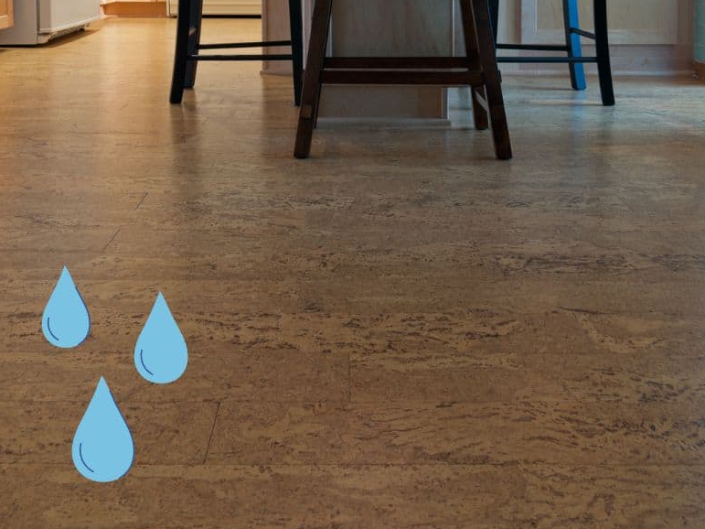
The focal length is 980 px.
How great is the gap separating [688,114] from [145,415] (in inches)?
87.4

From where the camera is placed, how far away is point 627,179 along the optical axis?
182 cm

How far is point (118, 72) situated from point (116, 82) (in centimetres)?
36

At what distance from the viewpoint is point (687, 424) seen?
0.81 meters

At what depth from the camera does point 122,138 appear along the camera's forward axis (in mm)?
2244

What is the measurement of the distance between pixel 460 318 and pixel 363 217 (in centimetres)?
49

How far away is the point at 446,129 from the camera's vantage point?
95.8 inches

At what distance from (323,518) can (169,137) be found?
1.71 metres

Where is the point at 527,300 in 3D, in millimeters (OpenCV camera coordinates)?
(202, 42, 1129)

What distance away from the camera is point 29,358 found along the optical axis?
0.95 metres

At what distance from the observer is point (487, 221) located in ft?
4.92

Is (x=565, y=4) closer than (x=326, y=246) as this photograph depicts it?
No

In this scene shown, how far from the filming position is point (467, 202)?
1629 mm

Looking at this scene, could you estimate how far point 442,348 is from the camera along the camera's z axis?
38.7 inches

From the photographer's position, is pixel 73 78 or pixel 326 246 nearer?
pixel 326 246

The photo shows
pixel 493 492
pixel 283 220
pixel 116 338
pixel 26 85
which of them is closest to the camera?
pixel 493 492

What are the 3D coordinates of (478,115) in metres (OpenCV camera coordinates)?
(0.31, -0.37, 2.42)

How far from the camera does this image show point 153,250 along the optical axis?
4.38 feet

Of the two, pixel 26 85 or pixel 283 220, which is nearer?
pixel 283 220

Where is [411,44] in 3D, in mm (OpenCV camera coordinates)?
(147, -553, 2456)

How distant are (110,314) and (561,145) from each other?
137 centimetres

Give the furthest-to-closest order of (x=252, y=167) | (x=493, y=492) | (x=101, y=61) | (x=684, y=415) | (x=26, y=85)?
(x=101, y=61) > (x=26, y=85) > (x=252, y=167) > (x=684, y=415) > (x=493, y=492)

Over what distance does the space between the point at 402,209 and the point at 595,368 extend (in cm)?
70
